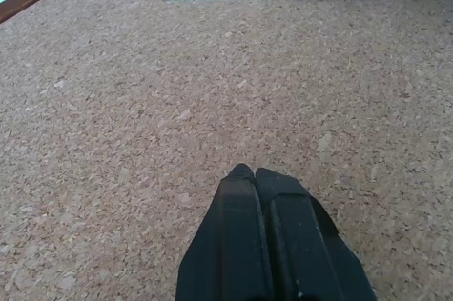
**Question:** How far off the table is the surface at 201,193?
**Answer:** Its height is 0.0 inches.

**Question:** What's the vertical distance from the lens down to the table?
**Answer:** It's 3.5 inches up.

